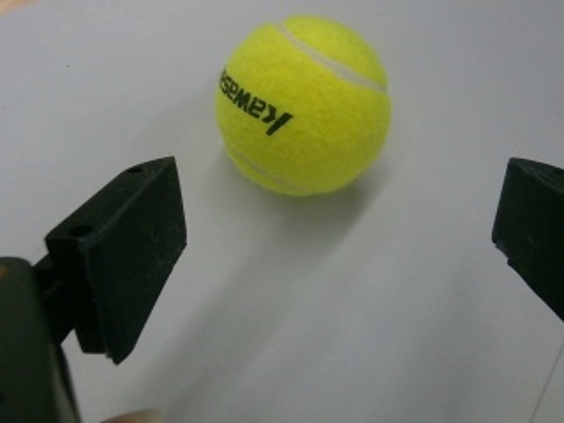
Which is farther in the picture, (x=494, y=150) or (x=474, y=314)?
(x=494, y=150)

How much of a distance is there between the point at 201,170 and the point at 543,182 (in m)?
0.130

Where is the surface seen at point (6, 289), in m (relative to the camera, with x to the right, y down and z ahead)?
(-0.044, 0.012, 0.064)

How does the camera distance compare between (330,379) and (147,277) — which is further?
(330,379)

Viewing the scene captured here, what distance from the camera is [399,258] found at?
0.158 m

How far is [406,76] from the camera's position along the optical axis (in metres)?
0.211

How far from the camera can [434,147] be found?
0.616ft

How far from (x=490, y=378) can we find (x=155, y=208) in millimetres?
134

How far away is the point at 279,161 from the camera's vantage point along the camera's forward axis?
12.7 cm

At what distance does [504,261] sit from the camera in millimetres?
161

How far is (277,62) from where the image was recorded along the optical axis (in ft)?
0.392

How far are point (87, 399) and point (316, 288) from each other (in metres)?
0.084

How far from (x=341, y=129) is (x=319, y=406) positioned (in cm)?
9.3

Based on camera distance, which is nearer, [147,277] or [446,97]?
[147,277]

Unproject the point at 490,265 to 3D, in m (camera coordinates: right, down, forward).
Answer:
(0.091, 0.024, 0.159)

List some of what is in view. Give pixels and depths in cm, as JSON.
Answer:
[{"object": "ball", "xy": [302, 104], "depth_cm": 11.8}]

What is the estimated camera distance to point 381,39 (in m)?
0.223

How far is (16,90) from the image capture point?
0.597 feet
